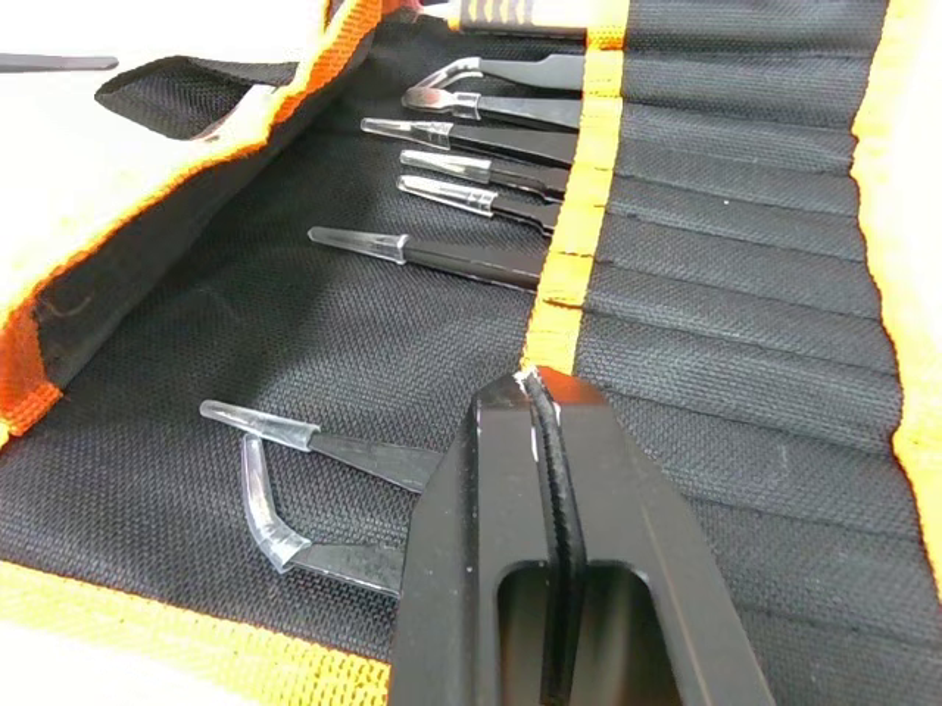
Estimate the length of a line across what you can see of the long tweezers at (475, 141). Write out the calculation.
True size ~ 5.2 cm
Opposite edges: (372, 133), (574, 150)
Size in pixels = sqrt((574 - 372)**2 + (150 - 133)**2) = 203 px
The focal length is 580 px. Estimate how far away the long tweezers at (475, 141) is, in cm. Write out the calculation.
Depth = focal length * true size / size in pixels = 580 * 5.2 / 203 = 14.9 cm
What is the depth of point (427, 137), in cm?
14.6
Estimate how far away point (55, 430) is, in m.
0.101
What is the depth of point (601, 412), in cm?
8.1
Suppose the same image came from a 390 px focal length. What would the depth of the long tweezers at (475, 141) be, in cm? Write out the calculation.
Depth = focal length * true size / size in pixels = 390 * 5.2 / 203 = 10.0 cm
